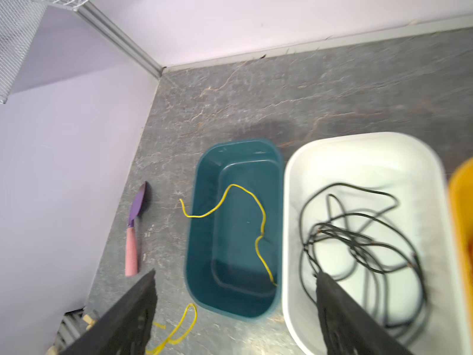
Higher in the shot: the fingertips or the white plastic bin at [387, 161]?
the white plastic bin at [387, 161]

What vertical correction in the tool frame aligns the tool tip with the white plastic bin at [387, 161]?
down 2.3 centimetres

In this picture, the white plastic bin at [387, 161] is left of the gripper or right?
right

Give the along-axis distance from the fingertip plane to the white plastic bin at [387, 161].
about 17.9 centimetres

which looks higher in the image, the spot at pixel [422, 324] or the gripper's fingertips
the gripper's fingertips

